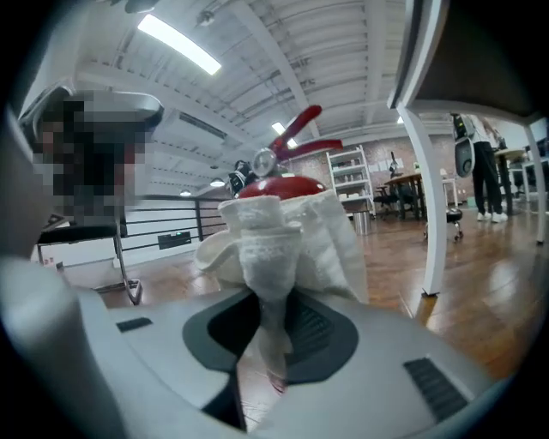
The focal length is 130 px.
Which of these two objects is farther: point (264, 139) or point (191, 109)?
point (264, 139)

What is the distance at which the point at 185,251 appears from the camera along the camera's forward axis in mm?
2031

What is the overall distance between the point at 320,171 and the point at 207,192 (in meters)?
5.509

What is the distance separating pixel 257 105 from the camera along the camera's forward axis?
8.120 feet

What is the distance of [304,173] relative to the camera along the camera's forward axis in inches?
175.07

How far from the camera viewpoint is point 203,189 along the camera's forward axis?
6397 mm

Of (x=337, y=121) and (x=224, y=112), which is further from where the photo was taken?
(x=337, y=121)

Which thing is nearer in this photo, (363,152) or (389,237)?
(389,237)

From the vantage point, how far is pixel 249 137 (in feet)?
11.742

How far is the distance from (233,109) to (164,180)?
17.974 ft

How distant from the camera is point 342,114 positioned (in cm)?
291.7

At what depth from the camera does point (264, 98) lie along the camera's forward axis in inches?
90.60

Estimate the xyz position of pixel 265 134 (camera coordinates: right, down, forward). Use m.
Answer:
(-0.308, -2.645, 3.689)

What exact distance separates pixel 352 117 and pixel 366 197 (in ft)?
8.213

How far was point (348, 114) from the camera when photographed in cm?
289.5

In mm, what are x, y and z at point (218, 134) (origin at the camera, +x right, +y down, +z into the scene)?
(-1547, -2268, 3004)

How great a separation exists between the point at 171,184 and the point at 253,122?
589.2cm
